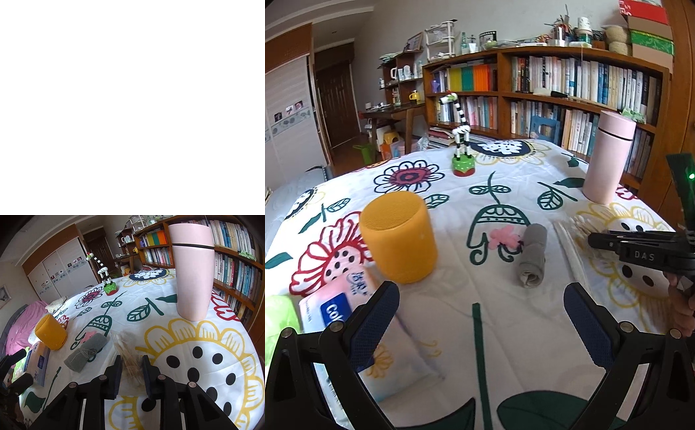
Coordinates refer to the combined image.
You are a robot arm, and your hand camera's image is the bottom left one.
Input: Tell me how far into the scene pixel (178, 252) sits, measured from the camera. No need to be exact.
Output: 9 centimeters.
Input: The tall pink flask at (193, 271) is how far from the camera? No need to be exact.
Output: 10 centimeters.
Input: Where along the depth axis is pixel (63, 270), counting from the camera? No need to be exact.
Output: 229 centimeters.
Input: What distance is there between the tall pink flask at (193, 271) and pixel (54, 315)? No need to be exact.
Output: 62 centimeters.
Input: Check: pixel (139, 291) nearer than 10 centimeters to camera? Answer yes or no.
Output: No.
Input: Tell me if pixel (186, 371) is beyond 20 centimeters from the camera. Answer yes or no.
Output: No.
